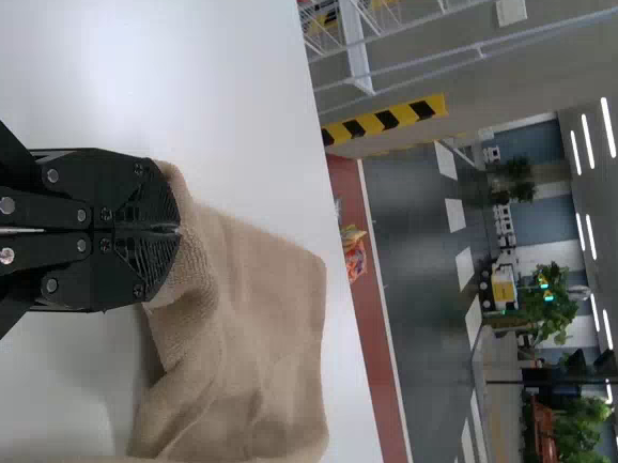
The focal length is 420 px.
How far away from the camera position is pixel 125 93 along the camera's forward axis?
331 millimetres

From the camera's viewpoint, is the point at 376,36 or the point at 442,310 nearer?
the point at 376,36

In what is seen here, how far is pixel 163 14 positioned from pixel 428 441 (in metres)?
4.044

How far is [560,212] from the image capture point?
1257.9 cm

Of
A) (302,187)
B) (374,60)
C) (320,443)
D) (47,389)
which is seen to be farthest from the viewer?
(374,60)

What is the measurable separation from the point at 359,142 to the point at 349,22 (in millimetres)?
725

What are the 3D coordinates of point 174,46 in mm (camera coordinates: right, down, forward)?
(-124, -171, 387)

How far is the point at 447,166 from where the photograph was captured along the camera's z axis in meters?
7.229

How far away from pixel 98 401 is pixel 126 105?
217mm

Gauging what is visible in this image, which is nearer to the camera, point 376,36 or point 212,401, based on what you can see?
point 212,401

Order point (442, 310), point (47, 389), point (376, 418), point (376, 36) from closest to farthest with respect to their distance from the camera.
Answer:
point (47, 389)
point (376, 36)
point (376, 418)
point (442, 310)

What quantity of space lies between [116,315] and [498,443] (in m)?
8.160

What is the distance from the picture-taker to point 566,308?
8.204 m

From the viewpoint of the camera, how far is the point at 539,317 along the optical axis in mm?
7963

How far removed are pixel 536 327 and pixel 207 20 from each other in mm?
9029

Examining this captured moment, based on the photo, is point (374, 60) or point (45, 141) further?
point (374, 60)

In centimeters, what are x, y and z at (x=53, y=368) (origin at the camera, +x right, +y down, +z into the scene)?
(-15.1, 8.1, 25.2)

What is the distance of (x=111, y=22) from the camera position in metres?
0.329

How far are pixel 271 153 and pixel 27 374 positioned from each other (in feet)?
1.108

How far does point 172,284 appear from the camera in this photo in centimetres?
28.7

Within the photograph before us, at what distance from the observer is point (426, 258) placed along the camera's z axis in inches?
184.51

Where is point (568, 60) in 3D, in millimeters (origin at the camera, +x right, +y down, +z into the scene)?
(1141, -754, 1794)

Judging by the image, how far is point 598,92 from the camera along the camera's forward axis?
223.5 centimetres
